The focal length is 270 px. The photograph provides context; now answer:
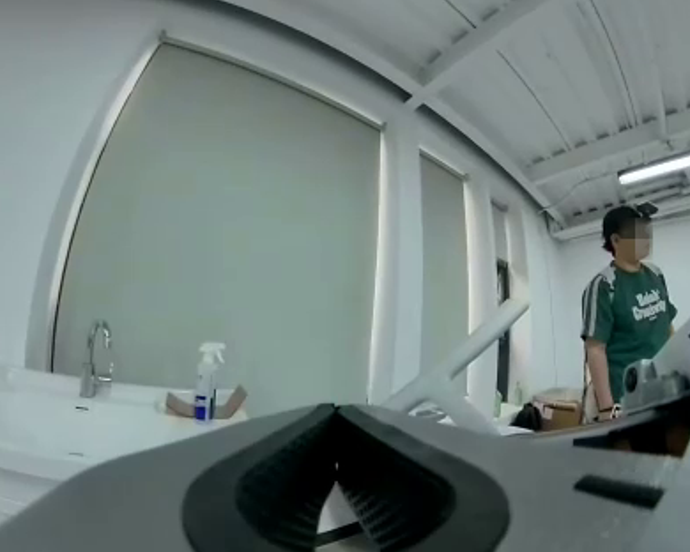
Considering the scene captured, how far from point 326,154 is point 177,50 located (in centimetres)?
107.7

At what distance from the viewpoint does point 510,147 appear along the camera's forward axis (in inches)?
88.45

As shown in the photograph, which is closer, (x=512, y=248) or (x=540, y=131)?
(x=540, y=131)

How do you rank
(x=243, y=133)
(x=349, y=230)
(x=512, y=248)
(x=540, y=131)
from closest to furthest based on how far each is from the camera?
(x=243, y=133) → (x=349, y=230) → (x=540, y=131) → (x=512, y=248)

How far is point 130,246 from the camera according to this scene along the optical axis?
0.924 m

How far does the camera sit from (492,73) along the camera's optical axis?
1551mm

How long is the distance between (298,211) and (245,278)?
0.457 m

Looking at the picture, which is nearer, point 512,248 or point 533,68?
point 533,68

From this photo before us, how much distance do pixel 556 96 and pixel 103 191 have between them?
9.851 ft

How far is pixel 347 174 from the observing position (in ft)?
5.214

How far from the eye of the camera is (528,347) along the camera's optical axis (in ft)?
7.550

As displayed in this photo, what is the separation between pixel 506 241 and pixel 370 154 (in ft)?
5.887

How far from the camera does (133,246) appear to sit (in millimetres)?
932

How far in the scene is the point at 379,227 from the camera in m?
1.673

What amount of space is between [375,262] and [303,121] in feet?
3.178

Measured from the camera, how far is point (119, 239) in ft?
2.955

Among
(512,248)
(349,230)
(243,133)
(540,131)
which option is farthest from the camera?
(512,248)

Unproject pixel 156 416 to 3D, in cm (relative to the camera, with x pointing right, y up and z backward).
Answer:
(-56.1, -42.2, -64.1)

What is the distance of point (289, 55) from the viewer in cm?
130.8

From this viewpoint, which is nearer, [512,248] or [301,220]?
[301,220]

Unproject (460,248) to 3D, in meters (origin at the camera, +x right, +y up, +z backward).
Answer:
(0.977, 0.232, -2.152)

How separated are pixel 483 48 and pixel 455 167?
3.478 feet

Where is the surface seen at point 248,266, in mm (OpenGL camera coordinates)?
(-449, 46, -1200)
